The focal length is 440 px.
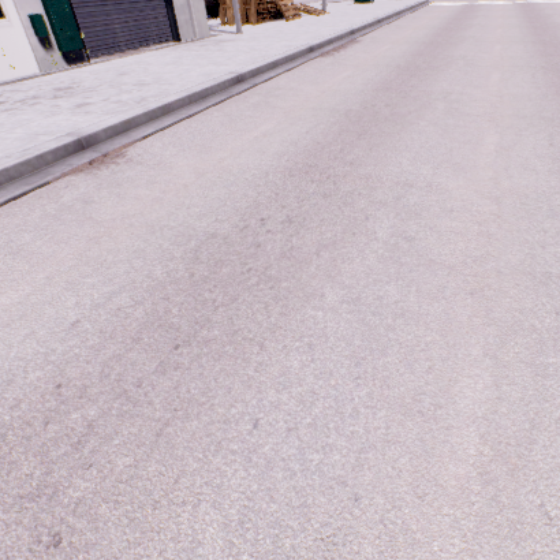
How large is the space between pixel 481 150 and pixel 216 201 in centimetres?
372

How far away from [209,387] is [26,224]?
3.54m

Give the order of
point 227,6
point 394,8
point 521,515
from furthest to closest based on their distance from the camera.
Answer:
point 394,8, point 227,6, point 521,515

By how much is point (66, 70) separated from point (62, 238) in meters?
11.4

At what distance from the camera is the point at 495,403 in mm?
2436

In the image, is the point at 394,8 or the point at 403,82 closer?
the point at 403,82

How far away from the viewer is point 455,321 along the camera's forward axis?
305 cm

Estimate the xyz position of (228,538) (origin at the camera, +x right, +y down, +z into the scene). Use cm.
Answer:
(-22, 119, 209)

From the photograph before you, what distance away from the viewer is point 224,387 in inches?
112

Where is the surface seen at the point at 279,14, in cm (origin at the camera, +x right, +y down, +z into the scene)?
(9, -1506, 2467)

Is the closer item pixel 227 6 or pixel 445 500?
pixel 445 500

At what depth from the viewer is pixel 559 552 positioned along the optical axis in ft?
5.83

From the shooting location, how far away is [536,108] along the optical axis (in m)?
7.30

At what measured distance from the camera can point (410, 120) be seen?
23.9 feet

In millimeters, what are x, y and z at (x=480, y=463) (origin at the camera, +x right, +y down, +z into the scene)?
(1043, 952, 2160)

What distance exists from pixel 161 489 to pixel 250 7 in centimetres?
2456

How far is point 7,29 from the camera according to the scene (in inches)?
492

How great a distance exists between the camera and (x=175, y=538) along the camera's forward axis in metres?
2.13

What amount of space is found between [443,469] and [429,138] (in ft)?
18.1

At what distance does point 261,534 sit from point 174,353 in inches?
56.9

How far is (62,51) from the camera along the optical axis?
13.7m

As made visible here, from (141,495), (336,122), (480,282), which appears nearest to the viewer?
(141,495)

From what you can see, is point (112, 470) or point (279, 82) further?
point (279, 82)
